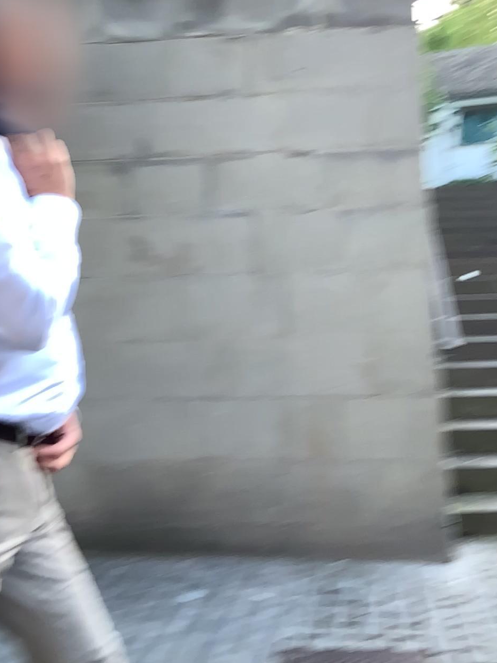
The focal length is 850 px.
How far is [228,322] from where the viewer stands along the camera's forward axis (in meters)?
4.02

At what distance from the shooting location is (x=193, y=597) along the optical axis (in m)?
3.46

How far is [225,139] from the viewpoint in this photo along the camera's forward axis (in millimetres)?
4005

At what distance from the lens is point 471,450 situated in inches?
188

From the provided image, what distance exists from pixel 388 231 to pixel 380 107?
0.58 m

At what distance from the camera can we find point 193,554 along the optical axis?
4028 mm

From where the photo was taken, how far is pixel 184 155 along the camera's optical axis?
404 cm

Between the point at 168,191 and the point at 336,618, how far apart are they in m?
2.07

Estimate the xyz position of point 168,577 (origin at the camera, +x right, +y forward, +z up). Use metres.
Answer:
(-0.34, 3.68, -1.05)

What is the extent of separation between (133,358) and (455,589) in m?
1.80

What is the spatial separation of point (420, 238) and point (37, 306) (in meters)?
2.74

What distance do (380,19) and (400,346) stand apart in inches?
60.4

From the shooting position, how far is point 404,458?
3.87 m

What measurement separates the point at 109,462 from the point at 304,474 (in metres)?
0.95

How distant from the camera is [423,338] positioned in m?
3.86

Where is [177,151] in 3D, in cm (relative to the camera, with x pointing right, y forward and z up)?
(-34, 405, 86)

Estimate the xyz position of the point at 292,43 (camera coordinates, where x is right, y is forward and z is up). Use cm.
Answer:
(21, 394, 136)

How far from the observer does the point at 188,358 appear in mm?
4055
